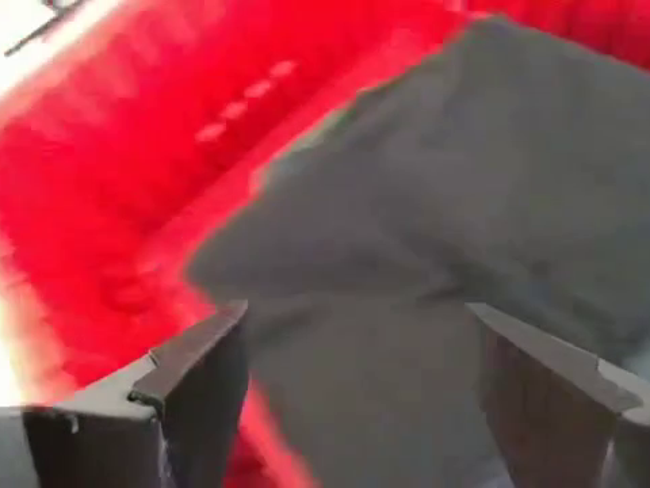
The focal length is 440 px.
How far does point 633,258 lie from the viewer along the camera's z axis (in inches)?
8.66

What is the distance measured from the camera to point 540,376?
0.245ft

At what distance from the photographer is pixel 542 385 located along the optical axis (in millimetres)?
74

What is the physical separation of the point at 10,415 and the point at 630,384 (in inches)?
3.07

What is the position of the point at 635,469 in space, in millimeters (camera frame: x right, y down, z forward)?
(40, 29, 57)

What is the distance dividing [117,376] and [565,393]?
0.07 metres

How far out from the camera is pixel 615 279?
21.9cm

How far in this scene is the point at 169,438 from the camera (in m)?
0.06

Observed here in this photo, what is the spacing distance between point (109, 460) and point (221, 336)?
0.120 feet

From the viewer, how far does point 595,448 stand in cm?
6.3

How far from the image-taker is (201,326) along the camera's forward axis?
88 millimetres

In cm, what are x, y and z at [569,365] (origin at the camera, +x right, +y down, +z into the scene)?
(4.0, 2.0, 7.3)

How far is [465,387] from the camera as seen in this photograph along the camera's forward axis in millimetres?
215

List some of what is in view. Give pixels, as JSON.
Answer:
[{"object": "grey cloth", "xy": [490, 216]}]
